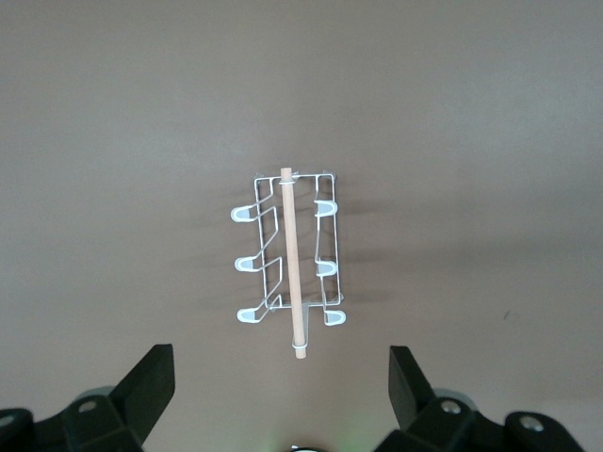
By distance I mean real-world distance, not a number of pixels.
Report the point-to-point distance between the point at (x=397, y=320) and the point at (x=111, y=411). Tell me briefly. About 23.7 in.
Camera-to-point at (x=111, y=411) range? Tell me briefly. Maybe 4.1 in.
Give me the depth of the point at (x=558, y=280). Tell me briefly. 24.8 in from the camera.
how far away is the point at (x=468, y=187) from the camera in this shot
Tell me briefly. 23.9 in.
